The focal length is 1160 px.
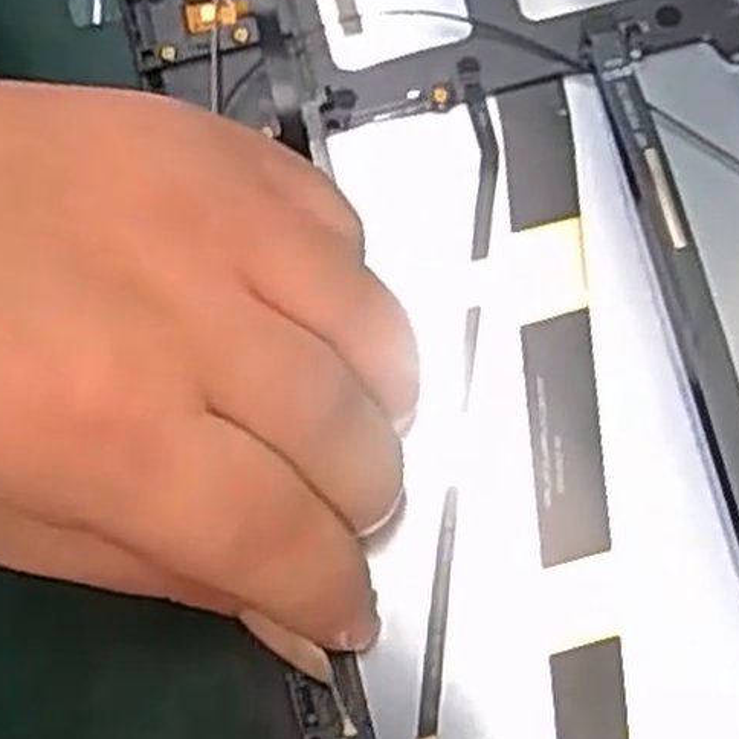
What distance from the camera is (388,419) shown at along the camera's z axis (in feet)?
0.628

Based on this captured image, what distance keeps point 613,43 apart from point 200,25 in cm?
8.1

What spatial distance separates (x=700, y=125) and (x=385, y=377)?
0.280 feet

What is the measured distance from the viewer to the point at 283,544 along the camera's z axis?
178 mm

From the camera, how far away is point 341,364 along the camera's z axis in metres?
0.185

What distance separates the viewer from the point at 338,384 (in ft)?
0.608

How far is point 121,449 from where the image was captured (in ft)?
0.536

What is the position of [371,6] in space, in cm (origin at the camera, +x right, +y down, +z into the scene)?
(0.1, -7.1, 24.0)

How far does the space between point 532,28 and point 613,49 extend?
0.016 m

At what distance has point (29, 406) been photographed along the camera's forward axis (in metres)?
0.164

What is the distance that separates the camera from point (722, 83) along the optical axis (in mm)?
227

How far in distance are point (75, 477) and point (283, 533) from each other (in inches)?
1.27

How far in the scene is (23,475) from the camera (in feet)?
0.546

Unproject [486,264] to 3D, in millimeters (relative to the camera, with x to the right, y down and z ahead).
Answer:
(22, -19, 224)

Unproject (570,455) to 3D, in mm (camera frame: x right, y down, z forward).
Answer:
(37, 16, 212)

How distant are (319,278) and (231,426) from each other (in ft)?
0.093

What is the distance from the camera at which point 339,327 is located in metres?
0.185
